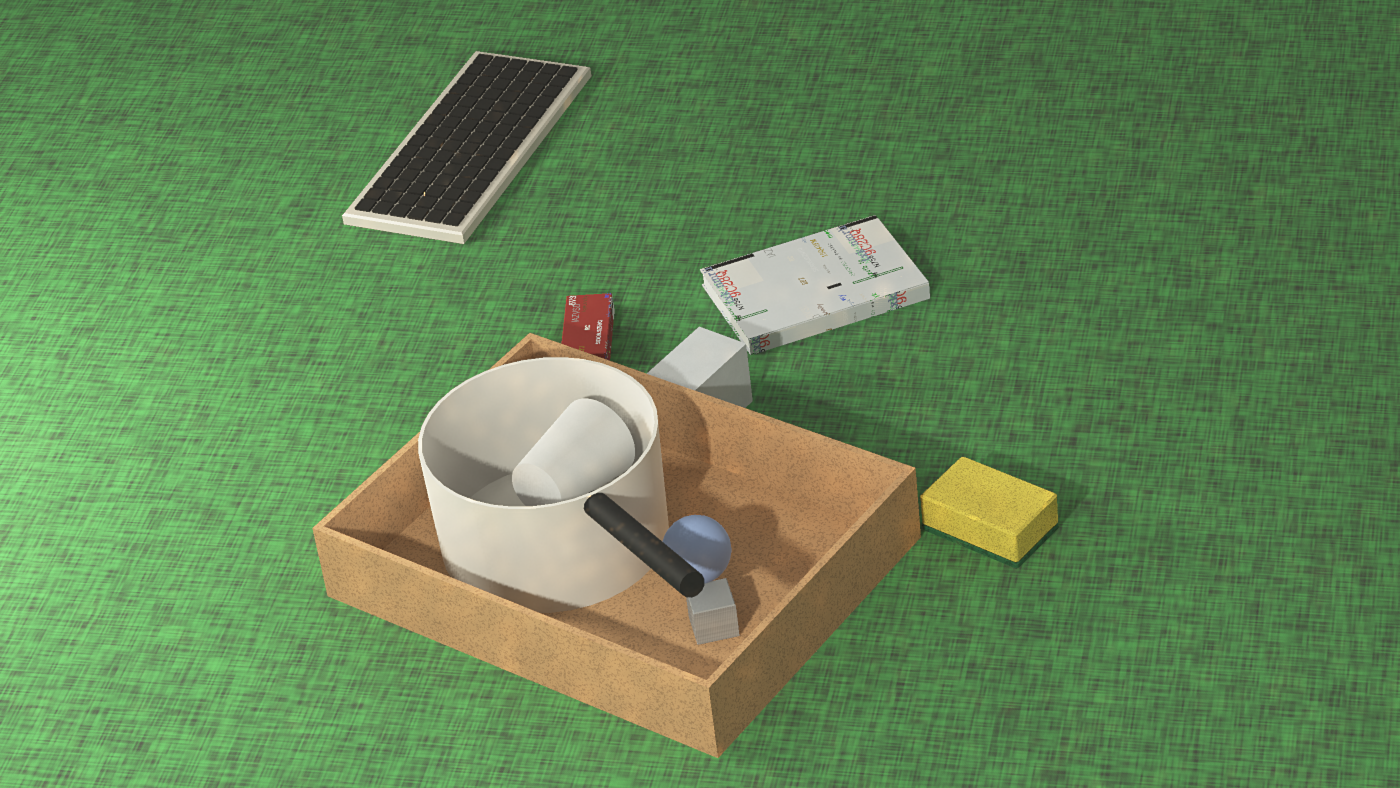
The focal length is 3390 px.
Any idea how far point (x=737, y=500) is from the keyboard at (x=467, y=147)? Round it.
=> ~0.6 meters.
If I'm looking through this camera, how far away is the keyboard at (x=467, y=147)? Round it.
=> ~3.3 meters.
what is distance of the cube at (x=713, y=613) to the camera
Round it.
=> ~2.7 meters.
